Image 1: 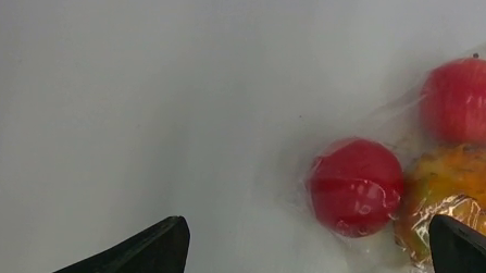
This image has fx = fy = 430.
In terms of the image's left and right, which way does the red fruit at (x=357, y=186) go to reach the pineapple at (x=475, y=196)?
right
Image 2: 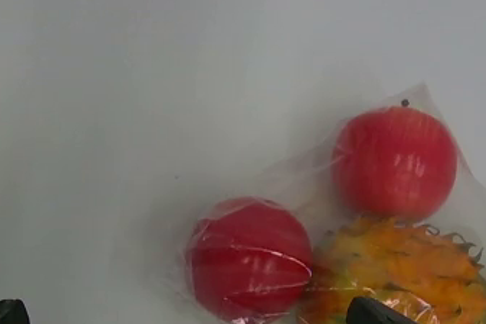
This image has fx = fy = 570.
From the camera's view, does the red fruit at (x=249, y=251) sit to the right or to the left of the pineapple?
left
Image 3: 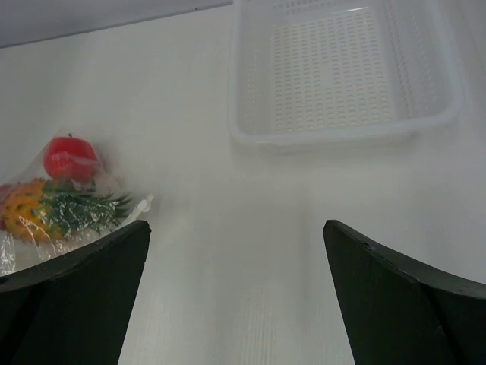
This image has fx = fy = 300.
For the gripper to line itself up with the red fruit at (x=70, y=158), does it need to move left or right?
left
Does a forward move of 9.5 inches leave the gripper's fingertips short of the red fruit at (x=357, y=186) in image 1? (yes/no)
no
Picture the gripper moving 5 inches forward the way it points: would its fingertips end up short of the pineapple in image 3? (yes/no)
yes
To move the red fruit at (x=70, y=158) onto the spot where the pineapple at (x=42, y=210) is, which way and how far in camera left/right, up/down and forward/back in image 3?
left 0.2 inches, then down 3.2 inches, then back 2.4 inches
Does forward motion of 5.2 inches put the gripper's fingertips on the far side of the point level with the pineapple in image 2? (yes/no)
yes
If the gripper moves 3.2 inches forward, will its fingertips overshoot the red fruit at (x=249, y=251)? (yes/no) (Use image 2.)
no
